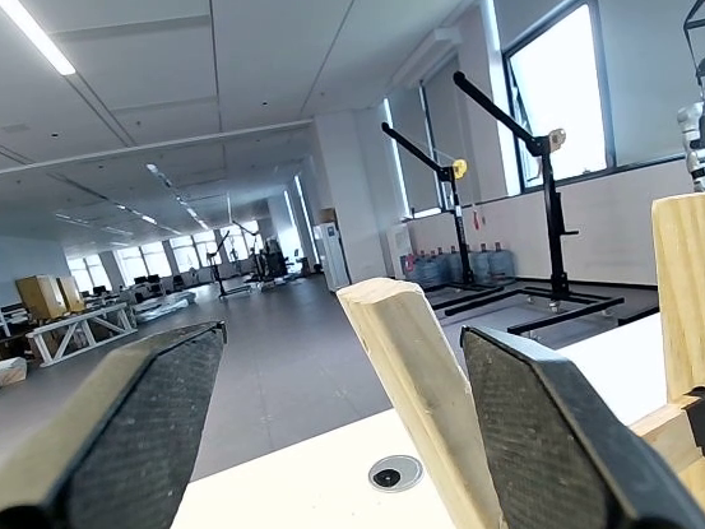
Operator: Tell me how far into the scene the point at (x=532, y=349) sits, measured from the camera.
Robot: approx. 0.071 metres
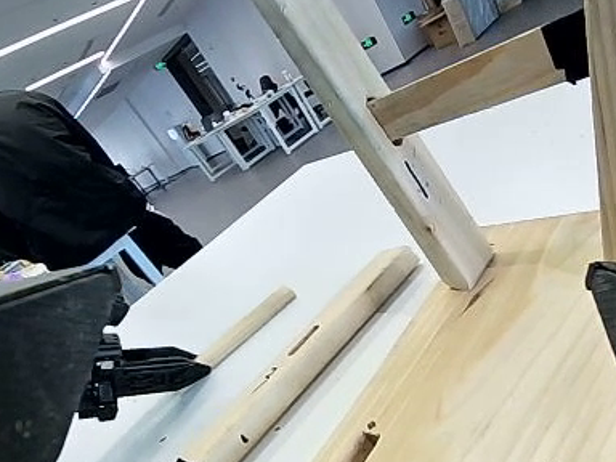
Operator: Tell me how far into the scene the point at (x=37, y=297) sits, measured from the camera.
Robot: approx. 0.074 metres
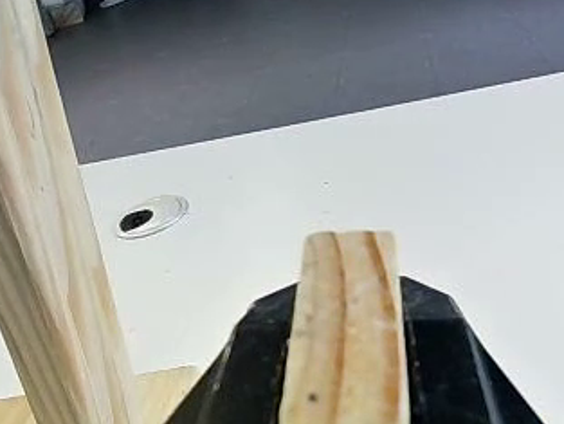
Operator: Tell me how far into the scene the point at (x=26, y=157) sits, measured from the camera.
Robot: approx. 0.148 metres
